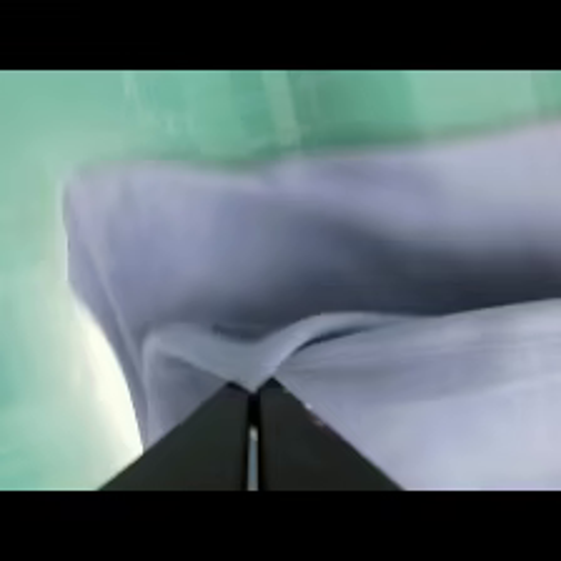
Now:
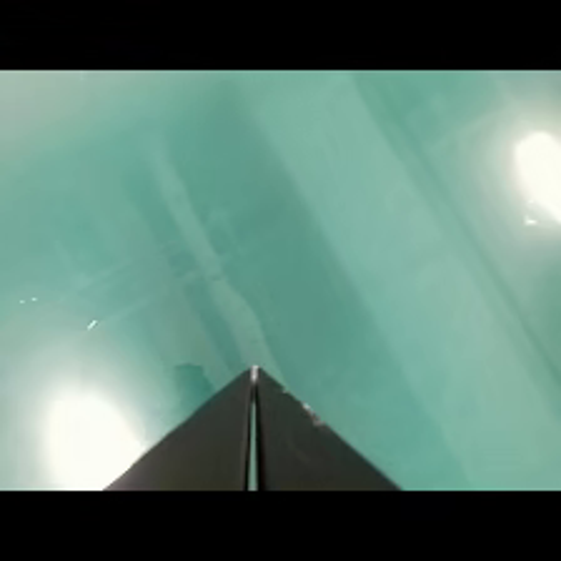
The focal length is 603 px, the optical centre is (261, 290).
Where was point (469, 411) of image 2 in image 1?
out of view
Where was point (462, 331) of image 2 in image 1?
out of view
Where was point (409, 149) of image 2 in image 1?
out of view
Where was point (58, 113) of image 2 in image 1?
out of view
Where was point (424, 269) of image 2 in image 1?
out of view
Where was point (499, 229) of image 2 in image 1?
out of view
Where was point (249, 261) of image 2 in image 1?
out of view
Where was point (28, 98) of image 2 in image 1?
out of view
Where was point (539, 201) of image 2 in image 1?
out of view
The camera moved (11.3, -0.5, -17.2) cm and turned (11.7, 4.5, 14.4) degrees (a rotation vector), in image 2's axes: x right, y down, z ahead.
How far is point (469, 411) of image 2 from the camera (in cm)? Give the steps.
Match in image 1: out of view, so can't triangulate
Depth ≈ 44.1 cm
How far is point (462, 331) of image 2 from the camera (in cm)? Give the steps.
Match in image 1: out of view, so can't triangulate
Depth ≈ 45.1 cm
